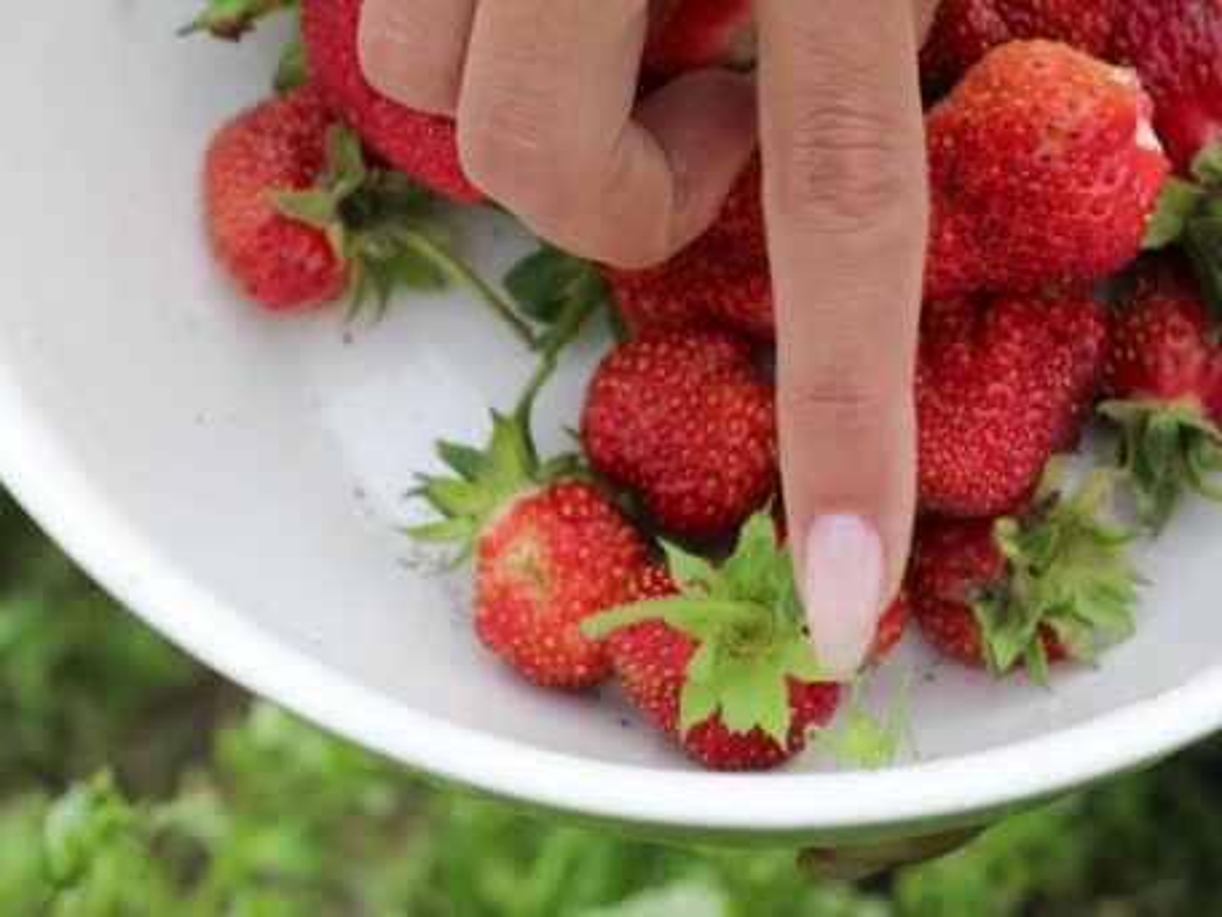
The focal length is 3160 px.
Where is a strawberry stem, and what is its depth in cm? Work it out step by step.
Position in the image: (462, 277)
Edge pixels: (387, 223), (534, 339)
Apparent span = √((534 − 387)² + (339 − 223)²) = 187 px
True span ≈ 2.1 cm
Distance = focal length × true span ÷ apparent span = 3160 × 2.1 ÷ 187 = 35.5 cm
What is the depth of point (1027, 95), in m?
0.315
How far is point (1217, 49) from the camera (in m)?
0.327
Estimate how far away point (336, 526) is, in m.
0.349
